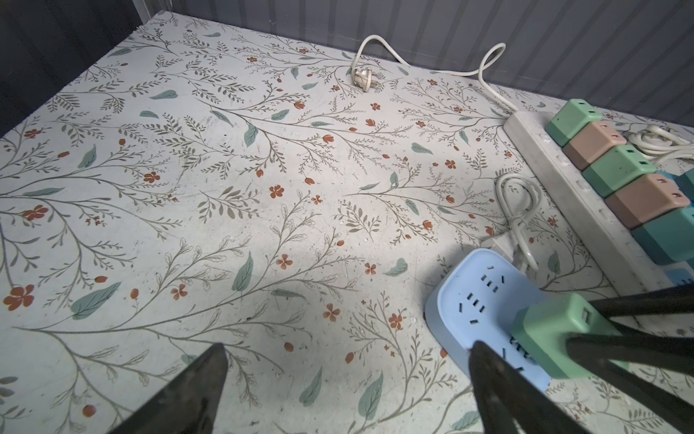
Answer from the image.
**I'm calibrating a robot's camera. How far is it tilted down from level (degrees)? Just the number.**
56

